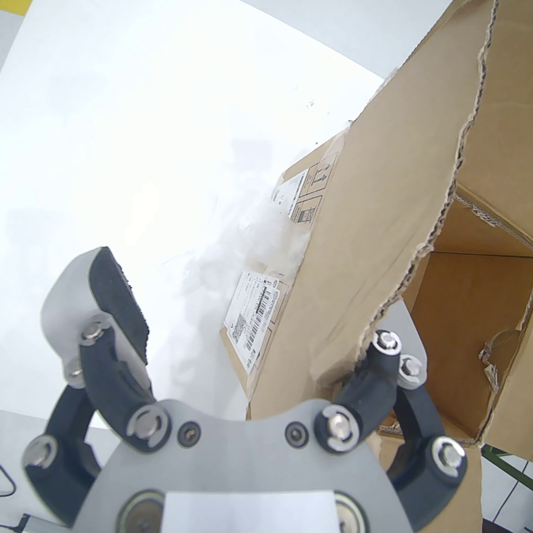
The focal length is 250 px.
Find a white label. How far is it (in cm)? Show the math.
Pixel: (256, 297)
Edges: (236, 352), (263, 275)
Apparent span = √((263 − 236)² + (352 − 275)²) = 82 px
Physical span ≈ 8.2 cm
Depth = focal length × physical span ÷ apparent span = 250 × 8.2 ÷ 82 = 25.0 cm
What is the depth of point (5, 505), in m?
0.790
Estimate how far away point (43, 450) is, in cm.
6.3
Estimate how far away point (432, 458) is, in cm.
6.4
